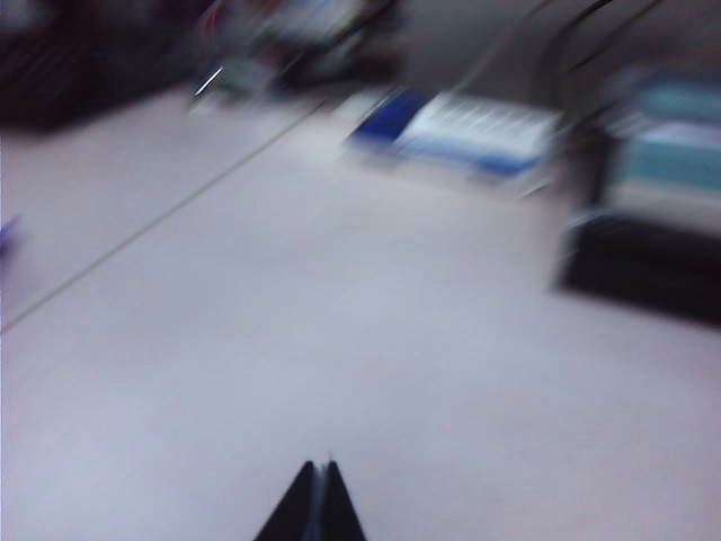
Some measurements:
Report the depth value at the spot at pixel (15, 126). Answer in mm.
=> It's 555 millimetres away.
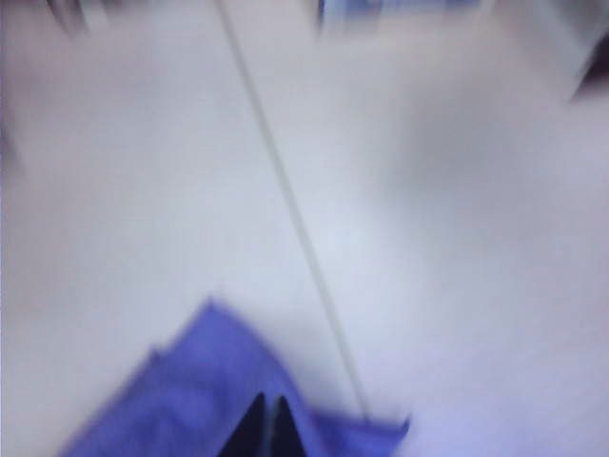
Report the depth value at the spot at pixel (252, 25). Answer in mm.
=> It's 447 millimetres away.
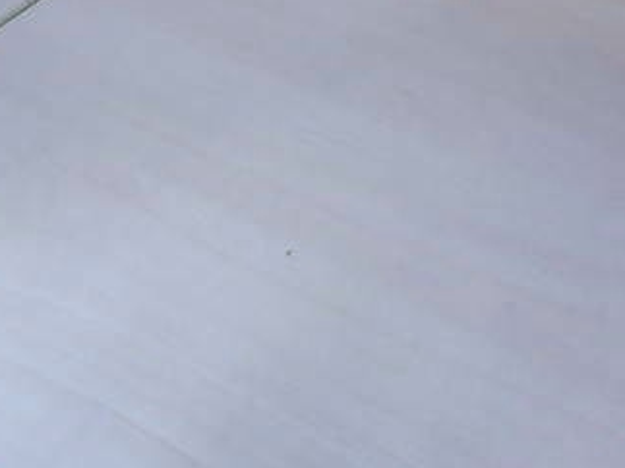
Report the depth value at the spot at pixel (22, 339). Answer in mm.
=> It's 253 millimetres away.
